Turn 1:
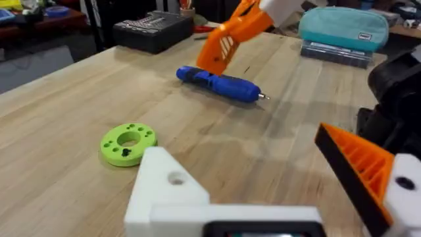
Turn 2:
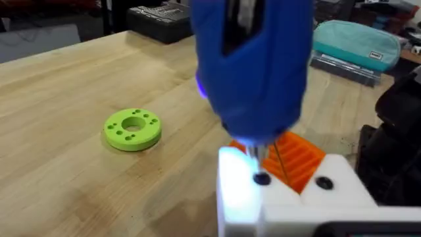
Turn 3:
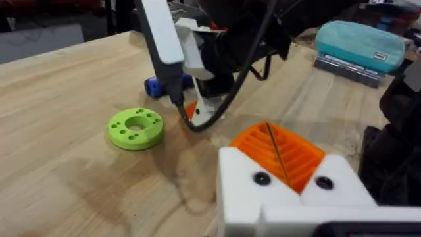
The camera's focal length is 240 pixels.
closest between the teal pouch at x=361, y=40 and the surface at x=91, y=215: the surface at x=91, y=215
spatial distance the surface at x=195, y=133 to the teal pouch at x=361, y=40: 583 millimetres
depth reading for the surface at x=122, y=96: 477 millimetres
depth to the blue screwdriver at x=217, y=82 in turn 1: 522 millimetres
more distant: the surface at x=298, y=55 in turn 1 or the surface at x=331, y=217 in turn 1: the surface at x=298, y=55 in turn 1
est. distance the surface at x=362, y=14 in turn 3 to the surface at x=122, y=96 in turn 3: 1756 millimetres
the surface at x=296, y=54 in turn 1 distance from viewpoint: 743 millimetres
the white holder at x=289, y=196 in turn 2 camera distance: 104 millimetres
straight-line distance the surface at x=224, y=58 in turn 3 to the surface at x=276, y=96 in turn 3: 293 millimetres
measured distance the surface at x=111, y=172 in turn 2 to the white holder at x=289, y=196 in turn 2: 288 millimetres
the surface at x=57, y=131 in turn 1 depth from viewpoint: 432 millimetres
